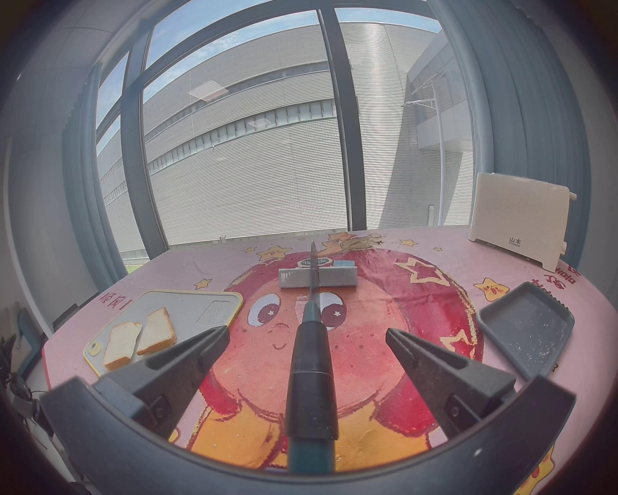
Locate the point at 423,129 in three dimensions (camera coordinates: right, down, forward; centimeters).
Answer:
(51.1, -52.9, 55.2)

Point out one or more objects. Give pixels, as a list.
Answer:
- knife [312, 380]
- plate [526, 325]

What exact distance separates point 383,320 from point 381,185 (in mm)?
689

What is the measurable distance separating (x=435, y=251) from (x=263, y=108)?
2.978 feet

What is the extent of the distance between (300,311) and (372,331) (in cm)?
8.9

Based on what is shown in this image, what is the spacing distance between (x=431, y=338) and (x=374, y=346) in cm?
5.9

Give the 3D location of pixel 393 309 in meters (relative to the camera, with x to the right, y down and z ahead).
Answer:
(0.102, 0.072, 0.180)

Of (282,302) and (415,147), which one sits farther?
(415,147)

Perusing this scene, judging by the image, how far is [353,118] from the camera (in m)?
0.535

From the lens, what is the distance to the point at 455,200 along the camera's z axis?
62.8 centimetres

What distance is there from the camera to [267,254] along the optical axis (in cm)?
38.4

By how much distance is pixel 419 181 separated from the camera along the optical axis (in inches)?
25.78

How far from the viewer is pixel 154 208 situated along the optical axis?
1.012m

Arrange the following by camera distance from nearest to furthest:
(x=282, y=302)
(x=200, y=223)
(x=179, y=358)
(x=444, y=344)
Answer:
(x=179, y=358) < (x=444, y=344) < (x=282, y=302) < (x=200, y=223)

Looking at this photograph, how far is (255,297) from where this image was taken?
0.239 metres

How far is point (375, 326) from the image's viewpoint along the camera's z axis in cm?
16.3

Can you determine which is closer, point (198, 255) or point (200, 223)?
point (198, 255)

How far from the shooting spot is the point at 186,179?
0.868m
